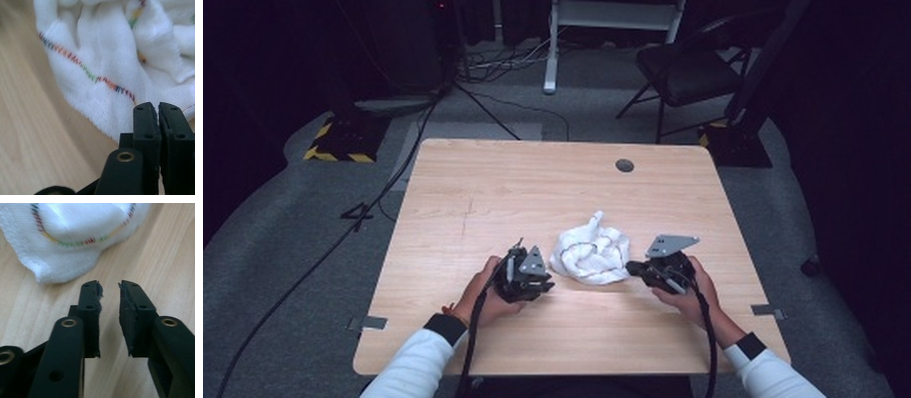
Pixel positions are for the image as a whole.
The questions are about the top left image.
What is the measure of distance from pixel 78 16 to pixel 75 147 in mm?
83

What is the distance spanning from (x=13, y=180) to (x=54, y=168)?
0.025m

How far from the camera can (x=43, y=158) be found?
14.4 centimetres

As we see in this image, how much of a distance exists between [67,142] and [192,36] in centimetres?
10.5

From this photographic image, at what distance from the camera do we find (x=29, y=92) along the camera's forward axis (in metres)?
0.170

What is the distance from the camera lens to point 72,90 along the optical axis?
150 mm

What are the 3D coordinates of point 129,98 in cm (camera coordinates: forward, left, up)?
(11.6, -1.7, -0.1)

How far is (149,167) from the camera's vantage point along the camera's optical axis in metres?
0.072

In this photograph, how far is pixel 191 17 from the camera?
15.6cm

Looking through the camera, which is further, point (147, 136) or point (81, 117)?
point (81, 117)

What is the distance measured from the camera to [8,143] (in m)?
0.152

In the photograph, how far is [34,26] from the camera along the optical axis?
20.2 cm

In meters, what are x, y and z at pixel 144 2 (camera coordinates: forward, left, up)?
(0.115, -0.025, 0.050)

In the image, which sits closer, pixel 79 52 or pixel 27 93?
pixel 79 52

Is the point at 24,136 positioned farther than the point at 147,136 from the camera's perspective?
Yes

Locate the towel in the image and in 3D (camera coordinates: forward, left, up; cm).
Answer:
(145, 50), at (12.7, -2.9, 2.8)

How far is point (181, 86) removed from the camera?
14.2 cm

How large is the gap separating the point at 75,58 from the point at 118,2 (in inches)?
1.61
